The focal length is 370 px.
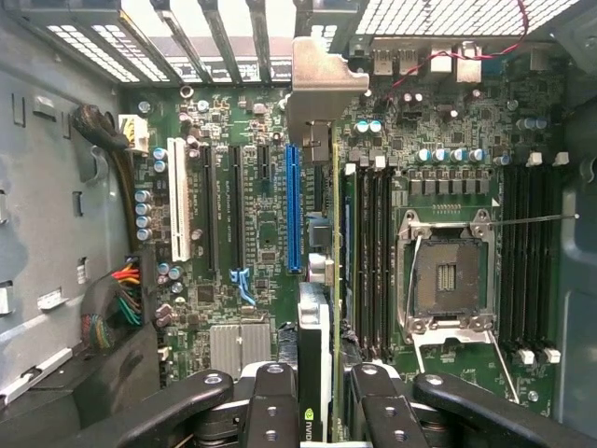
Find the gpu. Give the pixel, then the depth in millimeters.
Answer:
[314,326], 125 millimeters

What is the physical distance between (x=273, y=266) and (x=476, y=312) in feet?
0.53

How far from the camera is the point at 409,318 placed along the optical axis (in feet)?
0.93

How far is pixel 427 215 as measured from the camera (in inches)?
10.99

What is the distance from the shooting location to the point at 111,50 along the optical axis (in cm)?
19.8

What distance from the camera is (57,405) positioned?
155 millimetres

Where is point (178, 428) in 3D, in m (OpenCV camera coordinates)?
(-0.028, 0.047, 0.086)

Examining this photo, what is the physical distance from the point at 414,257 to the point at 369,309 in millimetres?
52

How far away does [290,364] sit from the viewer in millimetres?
122

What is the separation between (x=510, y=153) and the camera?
27.8 cm

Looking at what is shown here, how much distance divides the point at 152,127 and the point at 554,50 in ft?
0.95

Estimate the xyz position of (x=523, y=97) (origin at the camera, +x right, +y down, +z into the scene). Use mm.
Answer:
(171, -99, 275)

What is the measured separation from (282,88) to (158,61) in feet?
0.29

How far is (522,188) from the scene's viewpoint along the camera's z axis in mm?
277

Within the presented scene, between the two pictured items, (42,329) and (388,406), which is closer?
(388,406)

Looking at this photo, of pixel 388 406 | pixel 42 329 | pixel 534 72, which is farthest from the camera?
pixel 534 72

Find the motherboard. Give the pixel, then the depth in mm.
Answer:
(262,242), 276 mm

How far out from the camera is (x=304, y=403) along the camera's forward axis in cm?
12.4

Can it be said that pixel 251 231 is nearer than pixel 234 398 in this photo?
No
